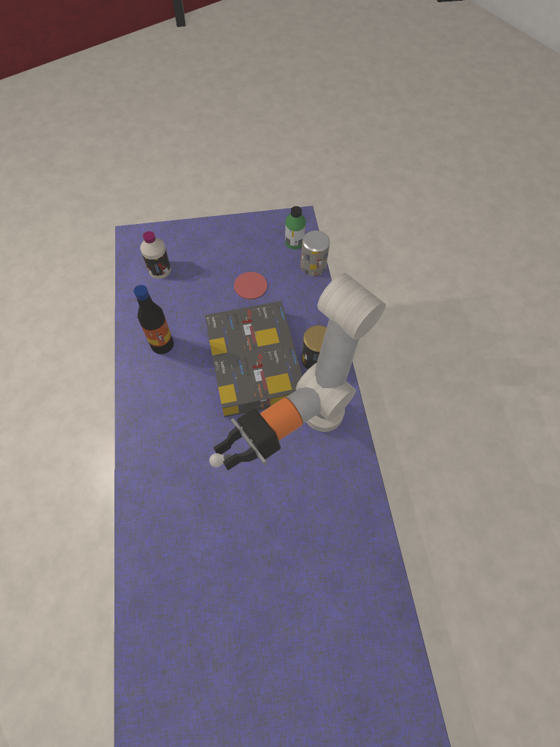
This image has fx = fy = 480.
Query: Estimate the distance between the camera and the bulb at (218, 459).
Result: It's about 2.6 feet away.
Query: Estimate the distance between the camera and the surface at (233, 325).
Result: It's about 4.0 feet away.
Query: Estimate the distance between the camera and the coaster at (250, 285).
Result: It's about 4.4 feet away.
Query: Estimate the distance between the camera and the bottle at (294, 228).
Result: It's about 4.4 feet away.
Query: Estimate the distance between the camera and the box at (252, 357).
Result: It's about 3.8 feet away.
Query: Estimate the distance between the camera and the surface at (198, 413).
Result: It's about 3.8 feet away.
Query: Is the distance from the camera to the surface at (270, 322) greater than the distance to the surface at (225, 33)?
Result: no
